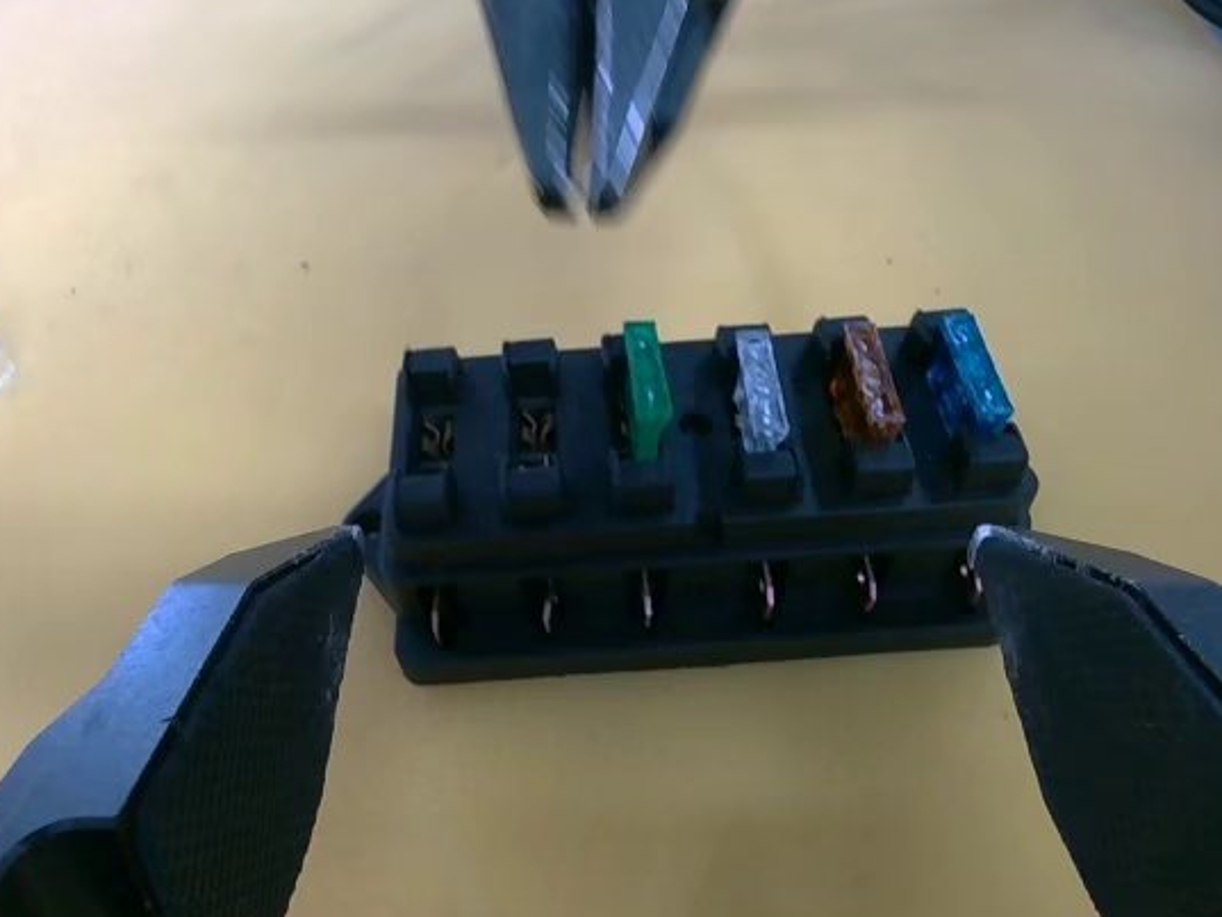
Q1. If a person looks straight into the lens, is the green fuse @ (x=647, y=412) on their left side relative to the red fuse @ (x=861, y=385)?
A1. no

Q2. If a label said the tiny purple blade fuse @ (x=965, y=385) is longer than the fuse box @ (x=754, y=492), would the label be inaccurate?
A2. yes

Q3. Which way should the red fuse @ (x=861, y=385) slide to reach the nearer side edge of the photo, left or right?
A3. right

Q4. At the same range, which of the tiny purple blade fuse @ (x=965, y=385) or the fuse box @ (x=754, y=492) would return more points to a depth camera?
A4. the fuse box

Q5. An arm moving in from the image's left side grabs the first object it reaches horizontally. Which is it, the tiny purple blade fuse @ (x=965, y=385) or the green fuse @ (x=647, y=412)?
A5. the green fuse

